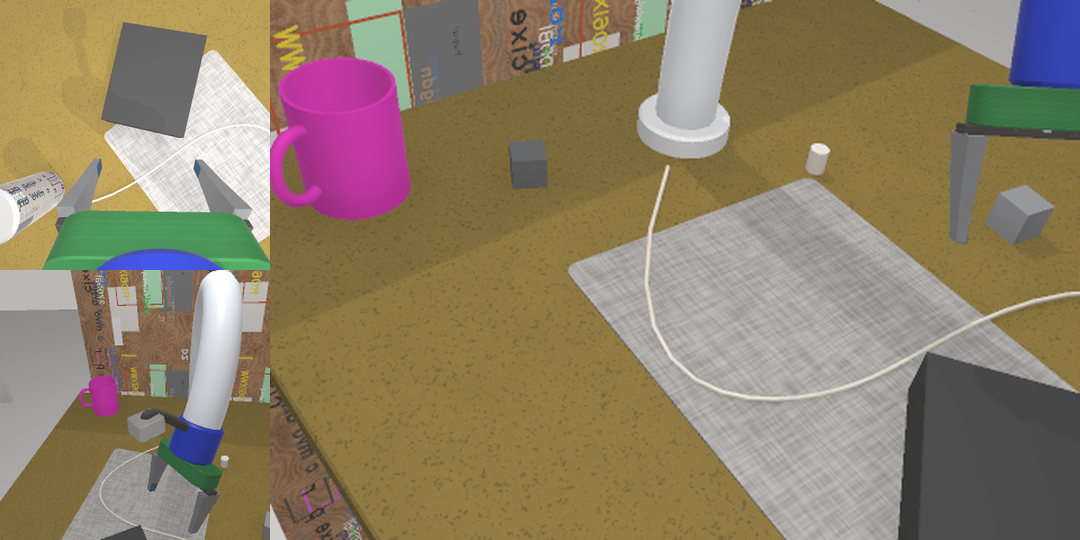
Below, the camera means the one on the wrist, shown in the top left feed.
(1) Is it the spot at pixel [261, 15] or the can at [13, 206] that's farther from the camera?
a) the can at [13, 206]
b) the spot at pixel [261, 15]
Solution: b
(2) farther from camera: the spot at pixel [166, 36] than the spot at pixel [54, 182]?
a) No
b) Yes
Solution: a
(3) From the camera, how far is the box at [154, 79]?
a) 10 inches
b) 2 inches
c) 5 inches
d) 20 inches
Solution: a
(4) Work out how far the spot at pixel [7, 171] is from the camera's viewpoint.
a) 13 inches
b) 21 inches
Solution: a
